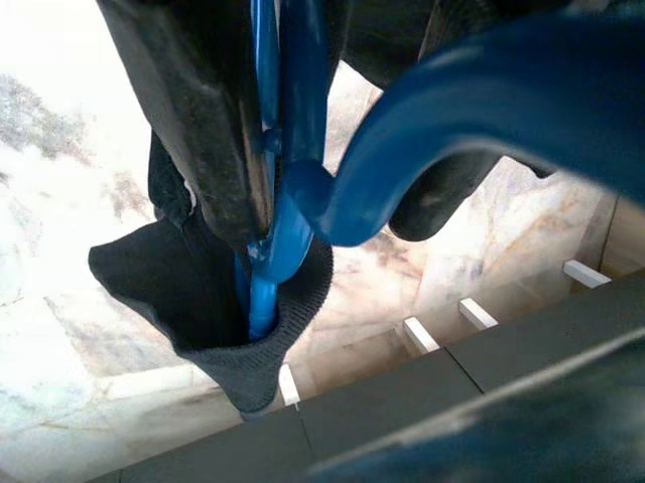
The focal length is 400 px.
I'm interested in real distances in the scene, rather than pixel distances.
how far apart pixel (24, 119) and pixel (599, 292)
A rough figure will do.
Pixel (24, 119) and pixel (599, 292) are 131 centimetres apart.
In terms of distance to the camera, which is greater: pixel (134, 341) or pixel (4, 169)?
Of pixel (134, 341) and pixel (4, 169), the one with the larger depth is pixel (134, 341).
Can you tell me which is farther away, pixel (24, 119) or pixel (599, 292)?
Of pixel (24, 119) and pixel (599, 292), the more distant from the viewpoint is pixel (599, 292).
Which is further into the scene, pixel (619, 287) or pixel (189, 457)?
Given pixel (619, 287) and pixel (189, 457), the farther one from the lens is pixel (619, 287).
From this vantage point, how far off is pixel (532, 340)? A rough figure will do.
Pixel (532, 340) lies at roughly 91 centimetres from the camera.
